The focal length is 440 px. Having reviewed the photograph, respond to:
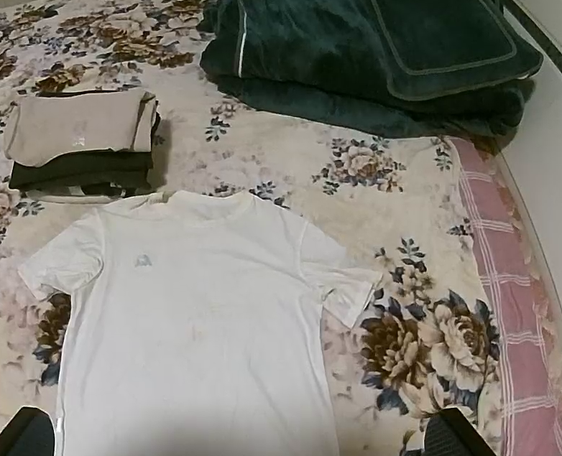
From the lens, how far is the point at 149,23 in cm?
128.6

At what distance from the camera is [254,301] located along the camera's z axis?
0.764 m

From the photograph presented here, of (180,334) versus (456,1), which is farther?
(456,1)

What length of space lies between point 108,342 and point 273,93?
702 millimetres

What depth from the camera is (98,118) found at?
0.773 metres

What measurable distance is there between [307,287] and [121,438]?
1.375 feet

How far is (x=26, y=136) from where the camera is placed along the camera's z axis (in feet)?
2.445

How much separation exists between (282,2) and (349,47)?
0.751ft

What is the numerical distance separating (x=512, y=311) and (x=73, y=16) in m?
1.607

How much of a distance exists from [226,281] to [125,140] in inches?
12.98

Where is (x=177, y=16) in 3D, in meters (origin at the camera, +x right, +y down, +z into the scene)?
(-0.328, -0.717, 1.319)

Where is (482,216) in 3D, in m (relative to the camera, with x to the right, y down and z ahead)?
(0.489, -0.038, 0.985)

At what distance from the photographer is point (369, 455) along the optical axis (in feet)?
2.053

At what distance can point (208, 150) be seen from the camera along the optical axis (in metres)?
0.973

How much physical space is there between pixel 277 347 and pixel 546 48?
1102 mm

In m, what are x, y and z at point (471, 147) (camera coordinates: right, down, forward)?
(0.528, -0.232, 1.120)

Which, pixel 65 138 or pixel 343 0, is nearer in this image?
pixel 65 138

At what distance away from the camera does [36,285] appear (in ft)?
2.366

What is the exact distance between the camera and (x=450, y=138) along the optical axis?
1.115 m

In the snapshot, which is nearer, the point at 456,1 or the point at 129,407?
the point at 129,407

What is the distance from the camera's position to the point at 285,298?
77.5 centimetres
